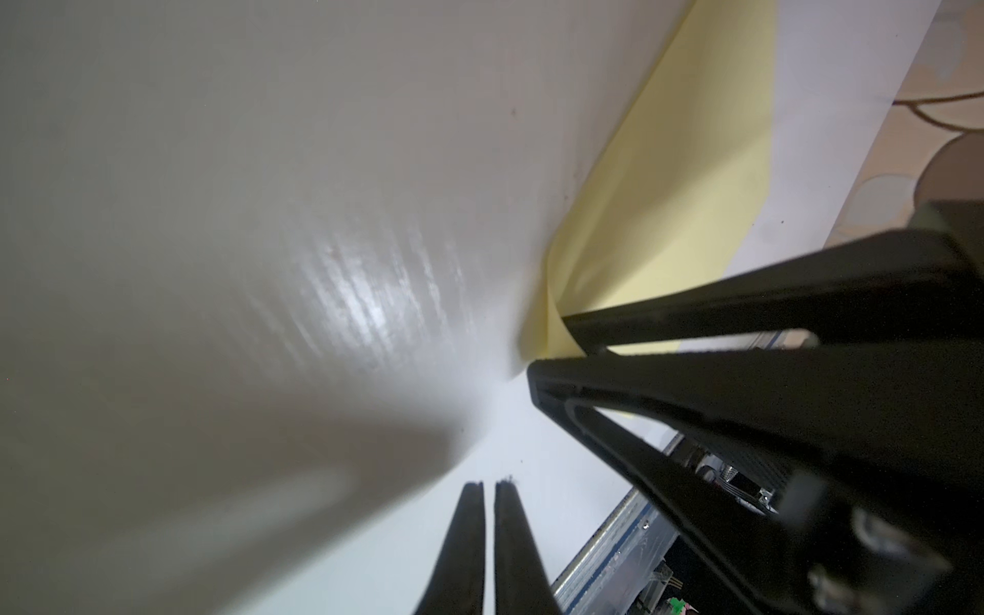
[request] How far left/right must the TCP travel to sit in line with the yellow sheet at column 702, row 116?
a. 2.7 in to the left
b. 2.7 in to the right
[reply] b
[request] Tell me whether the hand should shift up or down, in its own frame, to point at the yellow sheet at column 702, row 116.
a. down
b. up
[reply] b
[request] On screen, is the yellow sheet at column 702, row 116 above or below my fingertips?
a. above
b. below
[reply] a
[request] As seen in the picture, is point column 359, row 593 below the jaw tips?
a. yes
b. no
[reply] a
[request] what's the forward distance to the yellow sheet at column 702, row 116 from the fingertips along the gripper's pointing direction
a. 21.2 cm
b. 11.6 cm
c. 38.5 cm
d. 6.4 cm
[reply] d
